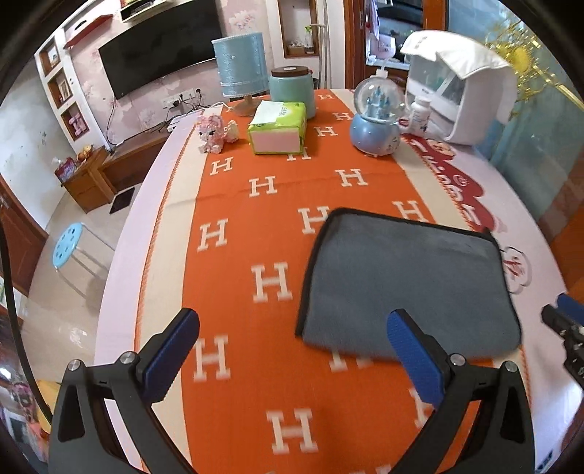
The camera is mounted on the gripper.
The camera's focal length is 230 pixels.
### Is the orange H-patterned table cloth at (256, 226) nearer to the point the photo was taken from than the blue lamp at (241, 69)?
Yes

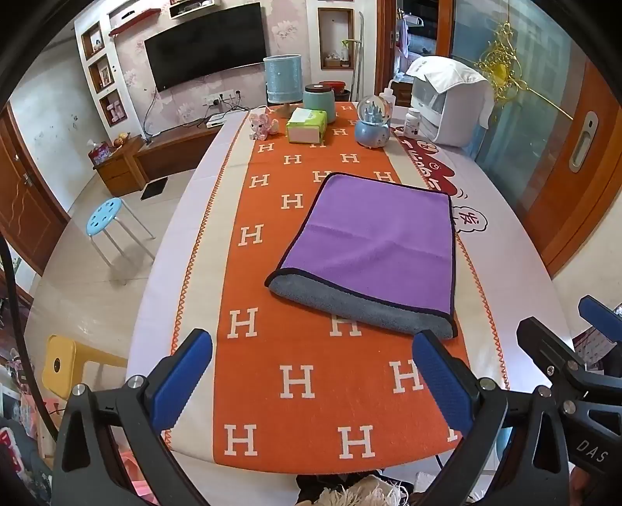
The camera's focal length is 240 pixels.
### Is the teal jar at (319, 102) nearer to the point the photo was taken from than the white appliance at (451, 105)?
No

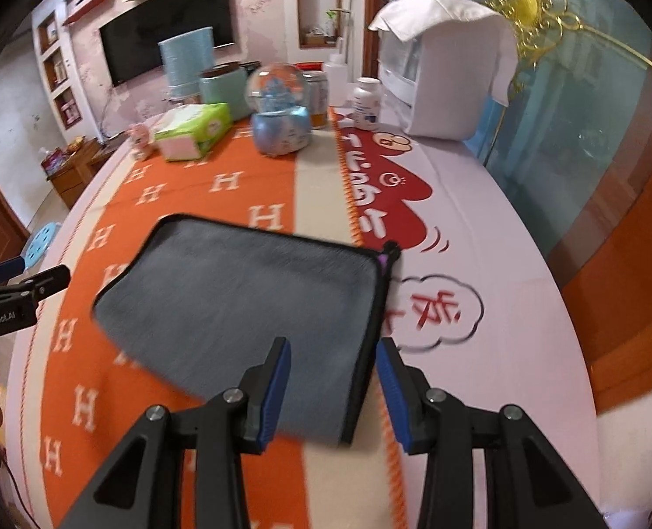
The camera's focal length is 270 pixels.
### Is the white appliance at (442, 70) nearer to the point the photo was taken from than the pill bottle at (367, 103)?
Yes

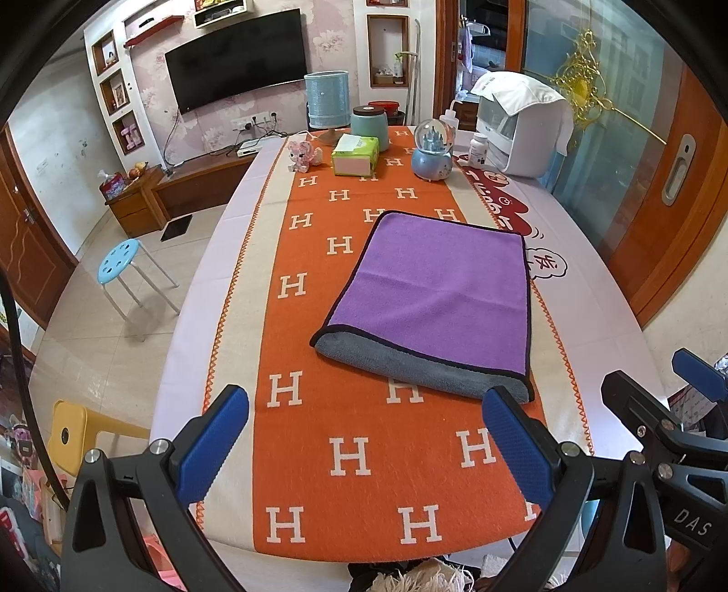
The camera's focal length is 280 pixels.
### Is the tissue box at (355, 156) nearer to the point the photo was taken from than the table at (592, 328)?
No

